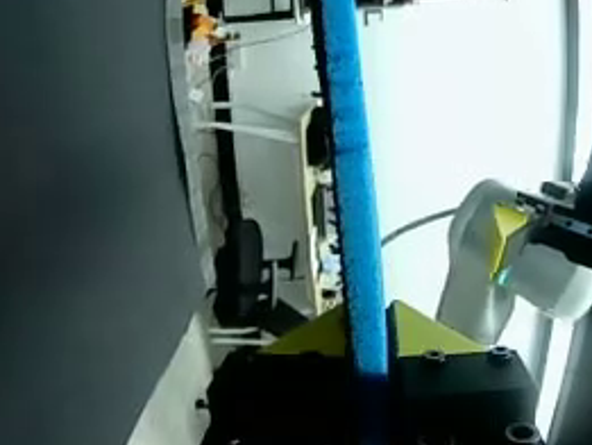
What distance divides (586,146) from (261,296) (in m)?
2.19

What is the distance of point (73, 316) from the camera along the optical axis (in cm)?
55.3

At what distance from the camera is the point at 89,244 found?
598 millimetres

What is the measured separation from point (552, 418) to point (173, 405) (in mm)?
3037

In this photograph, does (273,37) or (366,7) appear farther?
(273,37)

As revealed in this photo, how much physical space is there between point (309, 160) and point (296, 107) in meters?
0.55

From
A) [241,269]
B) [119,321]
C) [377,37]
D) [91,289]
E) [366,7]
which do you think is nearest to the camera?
[91,289]

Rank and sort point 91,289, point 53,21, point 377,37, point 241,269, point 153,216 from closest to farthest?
point 53,21 → point 91,289 → point 153,216 → point 241,269 → point 377,37

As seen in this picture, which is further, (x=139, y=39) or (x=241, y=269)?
(x=241, y=269)

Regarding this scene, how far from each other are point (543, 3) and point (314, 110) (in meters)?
1.73

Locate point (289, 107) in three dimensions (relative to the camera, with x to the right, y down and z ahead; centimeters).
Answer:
(-5.2, -75.7, 313.3)

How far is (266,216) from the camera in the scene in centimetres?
344.5

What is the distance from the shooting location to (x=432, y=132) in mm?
3076

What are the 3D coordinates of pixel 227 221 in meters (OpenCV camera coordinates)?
(-0.501, 0.001, 3.527)

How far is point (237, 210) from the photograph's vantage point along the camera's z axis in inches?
136.83

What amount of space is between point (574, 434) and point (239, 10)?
4.46 metres

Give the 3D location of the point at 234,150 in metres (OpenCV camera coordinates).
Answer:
(-0.430, -0.484, 3.298)

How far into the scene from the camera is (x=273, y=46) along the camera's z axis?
2.99 m

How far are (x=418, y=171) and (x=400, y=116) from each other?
0.40 m

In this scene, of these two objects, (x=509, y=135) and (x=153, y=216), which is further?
(x=509, y=135)

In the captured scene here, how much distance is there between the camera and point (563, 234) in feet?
0.85

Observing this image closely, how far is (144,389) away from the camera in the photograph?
0.72m

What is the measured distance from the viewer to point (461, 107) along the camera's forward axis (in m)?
2.99
